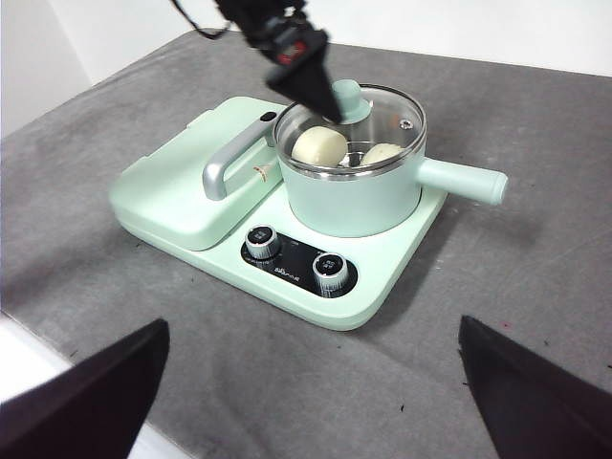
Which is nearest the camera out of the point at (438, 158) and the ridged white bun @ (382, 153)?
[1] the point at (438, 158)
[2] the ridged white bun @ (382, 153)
2

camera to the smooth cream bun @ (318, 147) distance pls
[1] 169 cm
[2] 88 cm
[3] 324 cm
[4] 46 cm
4

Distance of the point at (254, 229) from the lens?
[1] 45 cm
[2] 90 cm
1

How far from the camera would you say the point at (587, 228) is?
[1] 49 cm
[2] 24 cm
1

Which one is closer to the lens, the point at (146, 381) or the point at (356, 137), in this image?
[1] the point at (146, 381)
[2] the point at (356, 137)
1

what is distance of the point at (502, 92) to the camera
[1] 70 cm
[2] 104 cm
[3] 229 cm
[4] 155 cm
1

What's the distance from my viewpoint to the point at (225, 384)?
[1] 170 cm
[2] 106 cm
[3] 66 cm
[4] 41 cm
4

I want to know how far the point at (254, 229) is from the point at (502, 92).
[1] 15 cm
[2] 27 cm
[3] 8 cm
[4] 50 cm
4

